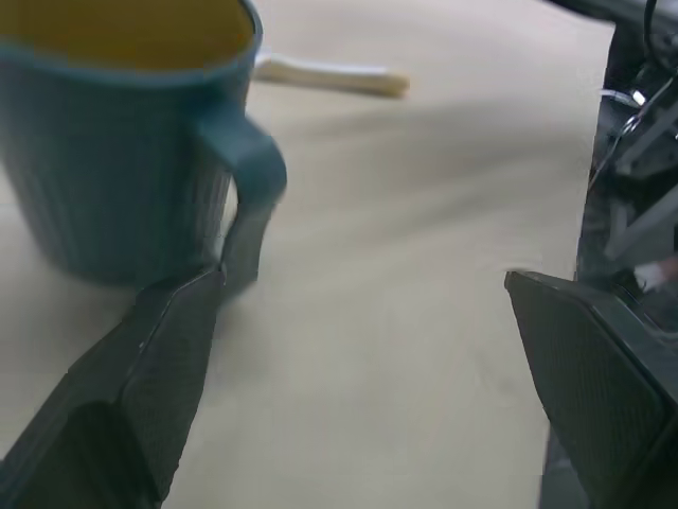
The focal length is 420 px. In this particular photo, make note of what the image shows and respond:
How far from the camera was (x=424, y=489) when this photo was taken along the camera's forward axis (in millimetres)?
127

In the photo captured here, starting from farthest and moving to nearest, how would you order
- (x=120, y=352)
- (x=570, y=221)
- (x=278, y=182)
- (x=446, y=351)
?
(x=570, y=221)
(x=446, y=351)
(x=278, y=182)
(x=120, y=352)

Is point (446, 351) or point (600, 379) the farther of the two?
point (446, 351)

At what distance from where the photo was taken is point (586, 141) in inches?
11.94

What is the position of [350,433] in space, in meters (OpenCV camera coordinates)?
(0.004, 0.057, 0.134)

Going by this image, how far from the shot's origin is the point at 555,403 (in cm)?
7.9

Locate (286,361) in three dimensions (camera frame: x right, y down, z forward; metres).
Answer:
(-0.018, 0.037, 0.147)

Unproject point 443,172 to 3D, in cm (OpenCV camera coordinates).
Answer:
(6.0, -4.9, 24.2)

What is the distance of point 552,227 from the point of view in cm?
22.9

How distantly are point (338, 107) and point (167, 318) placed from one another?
0.740ft

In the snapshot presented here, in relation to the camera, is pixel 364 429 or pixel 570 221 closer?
pixel 364 429

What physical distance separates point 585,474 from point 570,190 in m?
0.227

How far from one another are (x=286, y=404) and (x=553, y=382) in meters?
0.085

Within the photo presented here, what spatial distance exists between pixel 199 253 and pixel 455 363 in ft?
0.347

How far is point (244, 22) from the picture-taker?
0.129m

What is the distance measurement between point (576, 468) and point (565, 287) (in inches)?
1.27

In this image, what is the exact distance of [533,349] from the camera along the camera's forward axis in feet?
0.293

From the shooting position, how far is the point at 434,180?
0.771 feet

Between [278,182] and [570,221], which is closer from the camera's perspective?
[278,182]

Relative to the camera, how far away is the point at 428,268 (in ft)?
0.619

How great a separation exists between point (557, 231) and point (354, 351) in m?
0.144

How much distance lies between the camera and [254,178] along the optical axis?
107 millimetres

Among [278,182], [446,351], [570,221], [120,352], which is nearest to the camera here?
[120,352]
